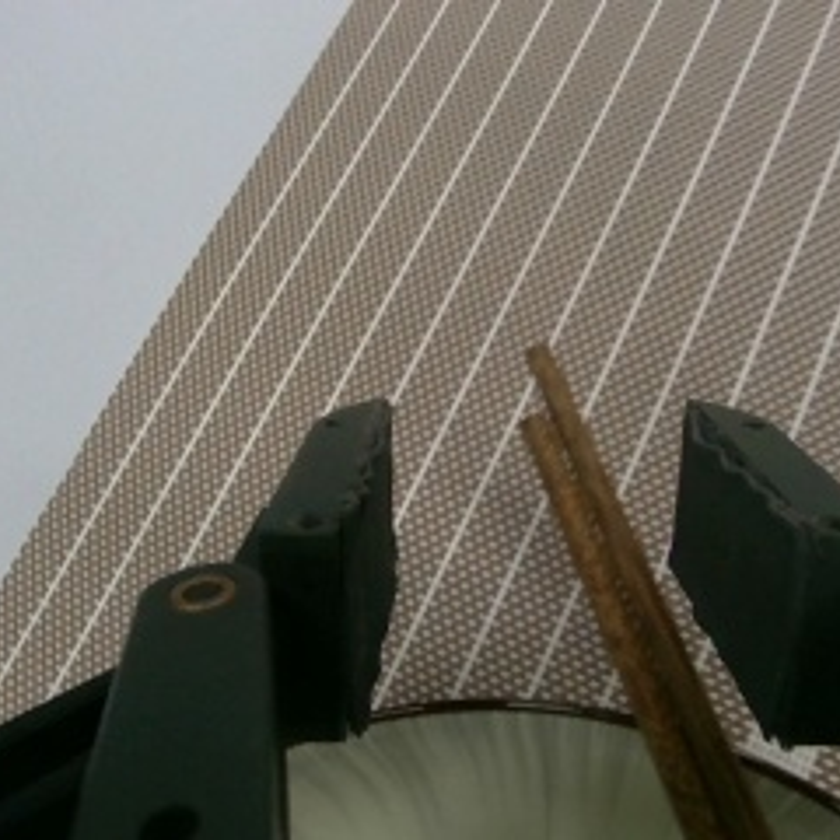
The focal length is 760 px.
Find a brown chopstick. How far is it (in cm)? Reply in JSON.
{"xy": [712, 796], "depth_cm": 10.4}
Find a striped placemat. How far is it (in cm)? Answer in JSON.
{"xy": [834, 218], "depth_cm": 15.8}
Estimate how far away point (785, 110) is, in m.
0.167
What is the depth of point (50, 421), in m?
0.177
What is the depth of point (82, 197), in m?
0.195
